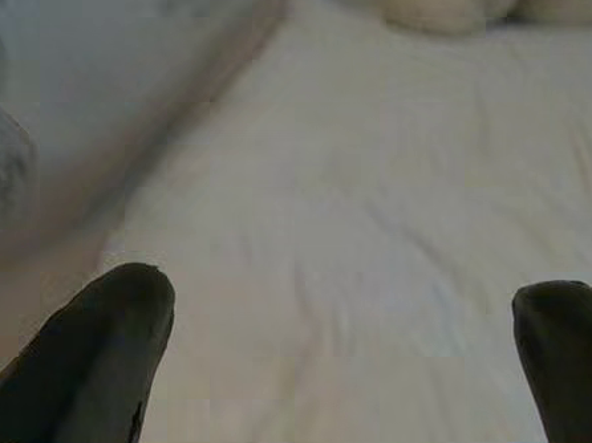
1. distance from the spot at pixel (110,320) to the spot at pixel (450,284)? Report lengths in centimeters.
approx. 35.1cm
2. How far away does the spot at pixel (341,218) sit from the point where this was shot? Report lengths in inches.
approx. 18.2in
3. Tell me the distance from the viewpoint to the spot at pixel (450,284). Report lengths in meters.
approx. 0.397m
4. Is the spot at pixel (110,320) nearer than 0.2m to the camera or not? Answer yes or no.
yes
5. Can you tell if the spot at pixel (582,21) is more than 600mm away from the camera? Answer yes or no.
yes
